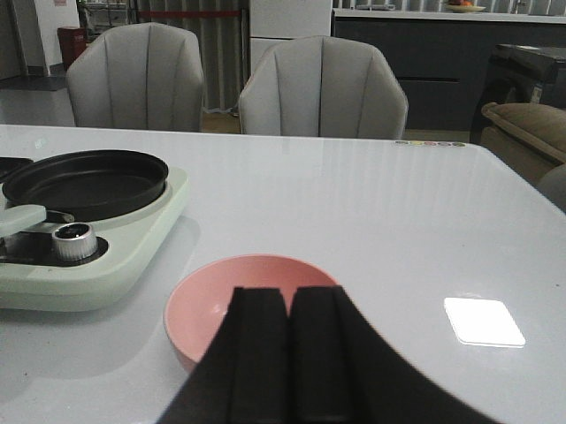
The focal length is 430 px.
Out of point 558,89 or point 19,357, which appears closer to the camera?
point 19,357

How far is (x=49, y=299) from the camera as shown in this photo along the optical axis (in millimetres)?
353

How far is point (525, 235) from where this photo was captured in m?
0.56

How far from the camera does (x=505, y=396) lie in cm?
32.9

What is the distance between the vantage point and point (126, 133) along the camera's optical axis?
0.90 metres

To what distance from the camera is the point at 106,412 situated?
0.31 meters

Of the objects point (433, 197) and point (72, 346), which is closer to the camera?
point (72, 346)

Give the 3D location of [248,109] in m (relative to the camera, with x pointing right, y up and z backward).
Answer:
(-0.093, 0.266, -1.259)

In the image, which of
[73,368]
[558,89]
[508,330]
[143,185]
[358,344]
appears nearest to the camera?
[358,344]

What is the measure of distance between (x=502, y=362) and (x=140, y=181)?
0.43m

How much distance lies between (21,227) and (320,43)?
3.799 ft

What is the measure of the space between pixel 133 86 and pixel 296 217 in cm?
127.0

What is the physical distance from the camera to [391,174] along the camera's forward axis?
0.74 meters

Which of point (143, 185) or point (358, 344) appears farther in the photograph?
point (143, 185)

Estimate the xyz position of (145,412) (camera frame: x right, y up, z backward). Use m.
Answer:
(-0.095, -0.148, -0.308)

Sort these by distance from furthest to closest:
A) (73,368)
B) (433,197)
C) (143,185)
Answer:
(433,197) → (143,185) → (73,368)

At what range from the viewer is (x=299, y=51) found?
4.331 feet

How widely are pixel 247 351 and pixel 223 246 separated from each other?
42.7cm

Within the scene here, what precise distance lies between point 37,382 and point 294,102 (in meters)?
1.13

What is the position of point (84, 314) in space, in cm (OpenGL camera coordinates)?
(-17.6, -10.2, -39.4)

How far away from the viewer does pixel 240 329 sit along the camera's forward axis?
0.312 ft

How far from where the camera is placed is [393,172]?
741 mm

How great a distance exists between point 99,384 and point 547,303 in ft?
1.35
